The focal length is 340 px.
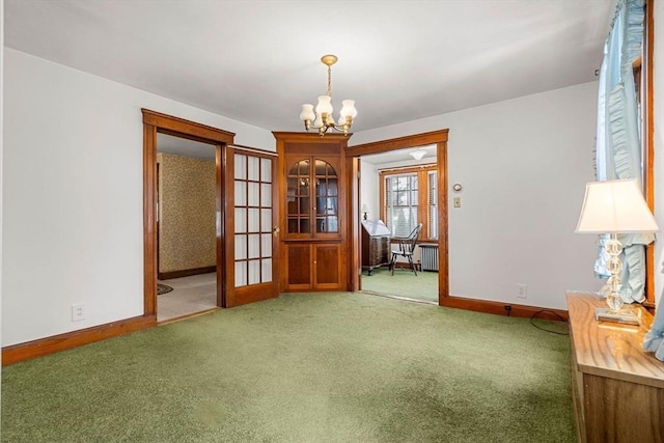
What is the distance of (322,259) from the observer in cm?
508

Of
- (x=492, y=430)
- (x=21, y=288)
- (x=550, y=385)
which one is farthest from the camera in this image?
(x=21, y=288)

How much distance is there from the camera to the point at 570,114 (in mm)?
3408

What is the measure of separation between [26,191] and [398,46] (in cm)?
310

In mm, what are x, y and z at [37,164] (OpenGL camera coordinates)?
(-2354, 457, -2758)

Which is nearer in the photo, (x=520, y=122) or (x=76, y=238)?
(x=76, y=238)

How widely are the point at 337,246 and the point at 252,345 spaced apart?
242 centimetres

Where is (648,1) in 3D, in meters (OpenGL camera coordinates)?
(1.73, 1.20, -1.88)

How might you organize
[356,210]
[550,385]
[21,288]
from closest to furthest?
1. [550,385]
2. [21,288]
3. [356,210]

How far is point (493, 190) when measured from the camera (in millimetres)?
3879

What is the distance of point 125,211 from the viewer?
130 inches

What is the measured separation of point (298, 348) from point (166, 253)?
15.1 ft

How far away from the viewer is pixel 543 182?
357cm

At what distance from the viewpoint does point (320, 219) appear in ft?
16.9

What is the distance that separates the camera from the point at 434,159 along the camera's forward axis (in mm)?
7172

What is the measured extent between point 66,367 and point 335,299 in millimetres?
2851

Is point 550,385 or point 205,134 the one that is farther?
point 205,134

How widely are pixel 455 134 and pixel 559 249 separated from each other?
1.70m

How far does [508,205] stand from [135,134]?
3950 millimetres

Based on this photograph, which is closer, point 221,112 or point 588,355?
point 588,355

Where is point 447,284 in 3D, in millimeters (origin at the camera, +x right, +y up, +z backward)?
(1403, -768, -4180)

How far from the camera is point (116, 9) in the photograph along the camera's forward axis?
2176 mm

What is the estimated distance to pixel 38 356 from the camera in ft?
8.86
